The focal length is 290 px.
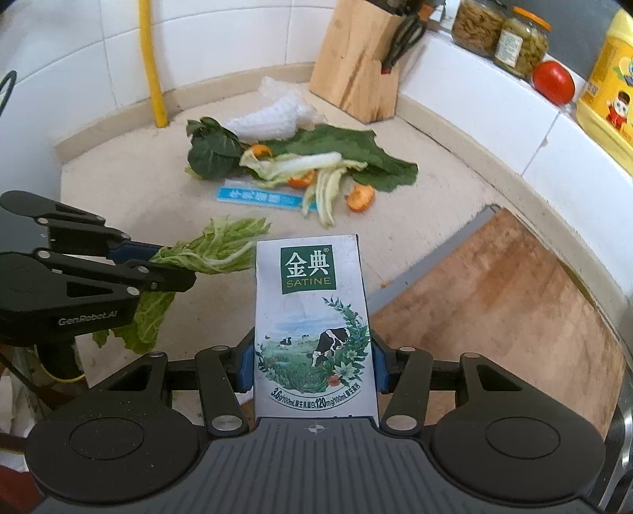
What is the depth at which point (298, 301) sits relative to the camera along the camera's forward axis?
0.404ft

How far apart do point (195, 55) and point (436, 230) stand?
447mm

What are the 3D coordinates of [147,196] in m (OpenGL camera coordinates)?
(-0.192, 0.081, -0.291)

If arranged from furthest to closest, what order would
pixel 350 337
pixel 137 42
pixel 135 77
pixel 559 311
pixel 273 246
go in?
pixel 135 77, pixel 137 42, pixel 559 311, pixel 273 246, pixel 350 337

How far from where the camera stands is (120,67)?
0.289 m

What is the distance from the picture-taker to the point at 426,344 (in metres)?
0.208

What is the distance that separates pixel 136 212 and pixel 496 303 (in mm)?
377

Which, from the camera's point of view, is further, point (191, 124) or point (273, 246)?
point (191, 124)

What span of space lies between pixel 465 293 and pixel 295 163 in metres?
0.212

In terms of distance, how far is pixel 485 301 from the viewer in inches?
9.30

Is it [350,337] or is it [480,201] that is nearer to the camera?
[350,337]

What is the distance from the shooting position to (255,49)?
16.12 inches

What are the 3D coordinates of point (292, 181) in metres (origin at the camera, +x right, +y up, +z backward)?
(-0.024, 0.090, -0.300)

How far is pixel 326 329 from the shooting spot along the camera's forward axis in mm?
116

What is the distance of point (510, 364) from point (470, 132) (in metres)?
0.353

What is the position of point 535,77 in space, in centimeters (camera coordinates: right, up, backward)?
(31.0, 26.9, -26.4)

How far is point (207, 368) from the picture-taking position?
8.1cm

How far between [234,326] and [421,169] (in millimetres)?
316

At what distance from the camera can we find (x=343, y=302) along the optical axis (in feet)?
0.400

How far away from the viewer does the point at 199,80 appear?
398mm

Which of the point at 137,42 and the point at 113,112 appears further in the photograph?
the point at 113,112

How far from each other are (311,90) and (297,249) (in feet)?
1.516

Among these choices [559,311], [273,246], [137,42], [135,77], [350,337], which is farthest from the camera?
[135,77]
